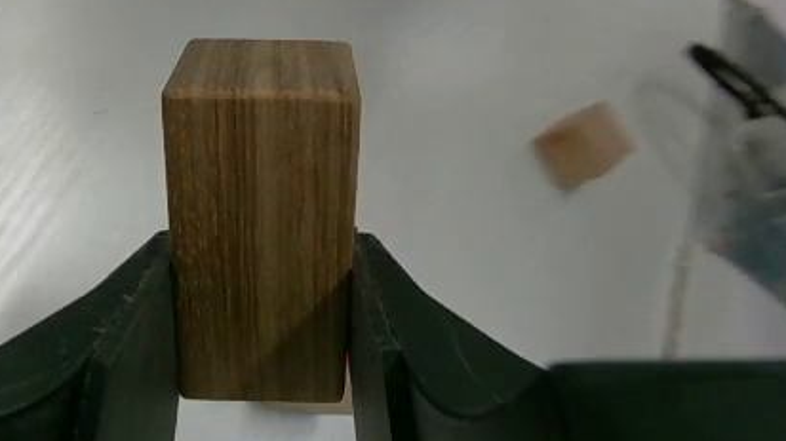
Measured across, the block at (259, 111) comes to 0.029m.
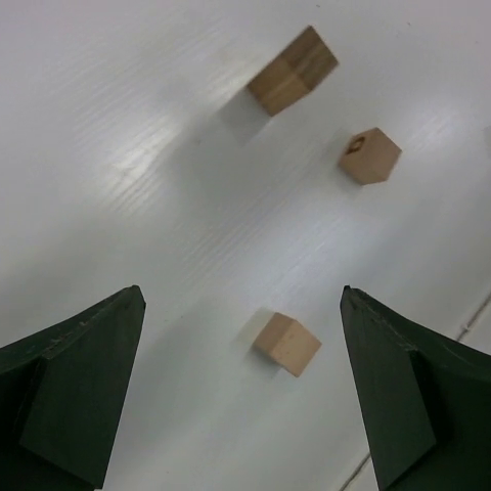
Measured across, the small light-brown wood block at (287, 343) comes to 0.039m.
